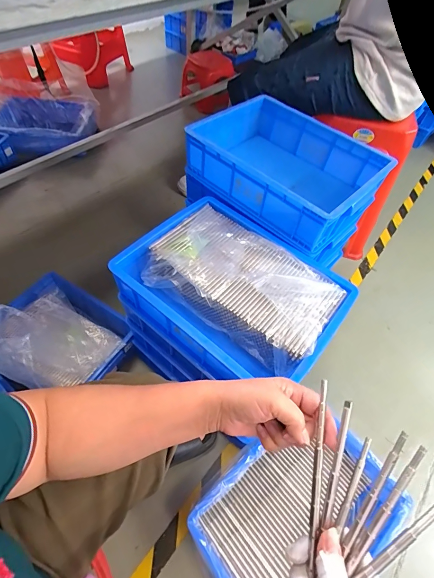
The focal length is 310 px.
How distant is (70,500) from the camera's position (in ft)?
1.181

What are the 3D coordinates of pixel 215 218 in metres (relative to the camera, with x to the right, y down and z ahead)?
(-0.003, -0.162, 0.715)

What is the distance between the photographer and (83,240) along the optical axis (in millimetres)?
1249

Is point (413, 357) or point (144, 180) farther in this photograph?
point (144, 180)

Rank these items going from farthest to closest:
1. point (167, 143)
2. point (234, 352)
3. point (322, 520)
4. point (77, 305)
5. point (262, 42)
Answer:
point (262, 42) → point (167, 143) → point (77, 305) → point (234, 352) → point (322, 520)

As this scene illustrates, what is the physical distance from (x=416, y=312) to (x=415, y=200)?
0.653 meters

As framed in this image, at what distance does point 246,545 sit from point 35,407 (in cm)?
58.8

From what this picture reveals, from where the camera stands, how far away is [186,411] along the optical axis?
0.338 meters

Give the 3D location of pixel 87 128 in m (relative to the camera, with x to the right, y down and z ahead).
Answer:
(-0.609, -0.759, 1.464)

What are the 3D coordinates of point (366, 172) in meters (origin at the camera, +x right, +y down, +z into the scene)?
(0.365, -0.284, 0.759)

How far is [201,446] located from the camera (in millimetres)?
746

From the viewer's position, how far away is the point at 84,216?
123.9 cm

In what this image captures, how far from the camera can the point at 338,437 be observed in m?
0.322

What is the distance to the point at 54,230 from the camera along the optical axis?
1223 mm

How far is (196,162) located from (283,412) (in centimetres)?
62.7

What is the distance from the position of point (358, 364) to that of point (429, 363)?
22.8 cm

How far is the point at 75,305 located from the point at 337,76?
0.964 m

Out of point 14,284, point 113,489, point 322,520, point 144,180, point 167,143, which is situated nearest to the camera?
point 322,520

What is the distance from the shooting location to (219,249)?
0.657 m

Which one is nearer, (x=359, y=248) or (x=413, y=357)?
(x=413, y=357)

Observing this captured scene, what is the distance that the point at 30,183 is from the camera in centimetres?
129.8

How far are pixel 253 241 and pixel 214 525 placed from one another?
2.013ft
